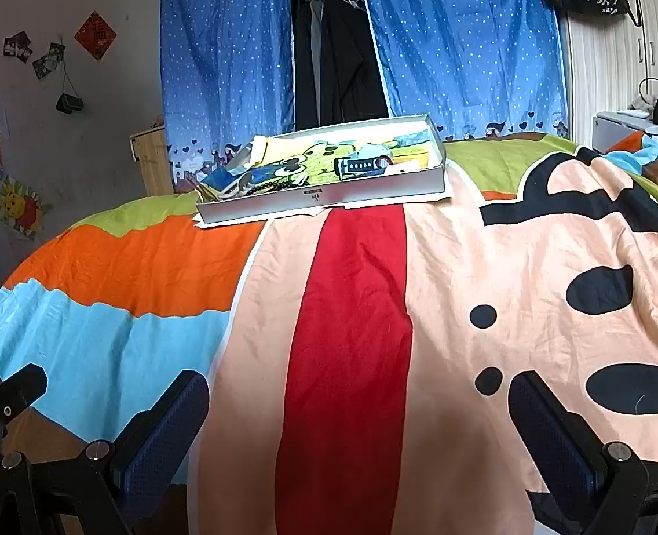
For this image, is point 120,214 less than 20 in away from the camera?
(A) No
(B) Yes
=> A
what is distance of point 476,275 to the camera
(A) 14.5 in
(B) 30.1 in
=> A
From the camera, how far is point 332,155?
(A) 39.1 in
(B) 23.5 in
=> B
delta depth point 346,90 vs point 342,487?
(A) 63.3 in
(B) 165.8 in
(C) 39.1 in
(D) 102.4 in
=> C
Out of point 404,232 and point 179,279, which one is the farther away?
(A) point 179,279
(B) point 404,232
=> A
